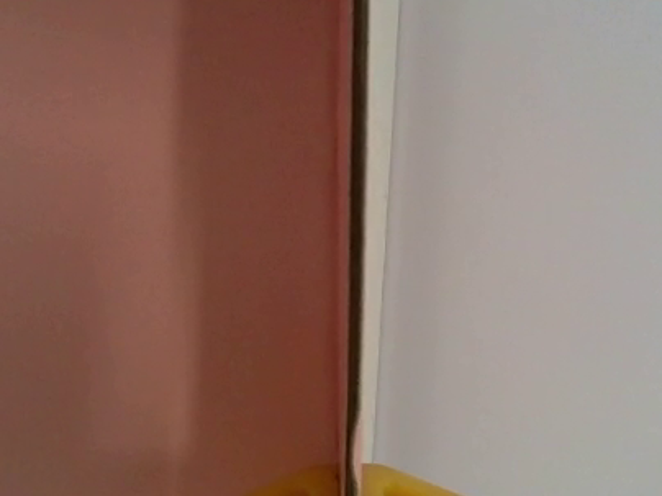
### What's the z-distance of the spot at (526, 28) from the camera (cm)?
~45.6 centimeters

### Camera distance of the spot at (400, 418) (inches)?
~19.4 inches

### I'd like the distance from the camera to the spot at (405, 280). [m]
~0.492 meters

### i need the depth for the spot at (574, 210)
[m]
~0.444 meters

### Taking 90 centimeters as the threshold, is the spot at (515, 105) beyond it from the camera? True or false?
false

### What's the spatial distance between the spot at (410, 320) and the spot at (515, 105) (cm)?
~17.6 centimeters

